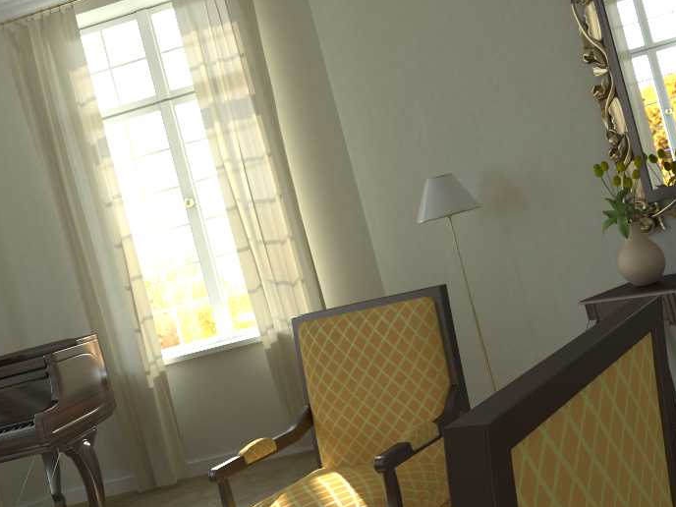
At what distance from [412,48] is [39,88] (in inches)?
105

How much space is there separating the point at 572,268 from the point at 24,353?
9.85ft

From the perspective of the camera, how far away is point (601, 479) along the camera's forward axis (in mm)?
1082

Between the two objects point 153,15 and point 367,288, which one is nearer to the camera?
point 367,288

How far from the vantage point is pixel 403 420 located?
2.91 meters

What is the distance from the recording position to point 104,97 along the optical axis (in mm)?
6539

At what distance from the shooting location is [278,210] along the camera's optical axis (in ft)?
19.3

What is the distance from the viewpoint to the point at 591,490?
105 centimetres

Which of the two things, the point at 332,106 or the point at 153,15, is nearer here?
the point at 332,106

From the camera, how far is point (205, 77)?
5983 mm

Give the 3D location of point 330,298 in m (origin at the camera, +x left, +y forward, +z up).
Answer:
(0.05, 6.04, -0.31)

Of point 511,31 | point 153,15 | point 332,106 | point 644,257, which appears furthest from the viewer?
point 153,15

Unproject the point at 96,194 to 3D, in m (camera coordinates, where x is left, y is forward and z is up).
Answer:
(1.68, 6.04, 0.41)

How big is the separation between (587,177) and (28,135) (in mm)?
3980

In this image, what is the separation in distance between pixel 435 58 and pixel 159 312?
2.84 m

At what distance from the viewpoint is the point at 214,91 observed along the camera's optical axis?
592 cm

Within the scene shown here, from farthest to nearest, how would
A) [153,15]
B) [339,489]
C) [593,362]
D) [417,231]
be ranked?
[153,15] → [417,231] → [339,489] → [593,362]

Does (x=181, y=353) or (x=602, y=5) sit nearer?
(x=602, y=5)

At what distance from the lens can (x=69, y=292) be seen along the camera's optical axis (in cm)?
629

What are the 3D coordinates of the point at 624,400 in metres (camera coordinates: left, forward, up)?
(-0.39, 1.18, -0.20)

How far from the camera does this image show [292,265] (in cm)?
587

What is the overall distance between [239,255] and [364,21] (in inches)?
69.4

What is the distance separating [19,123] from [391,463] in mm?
4842
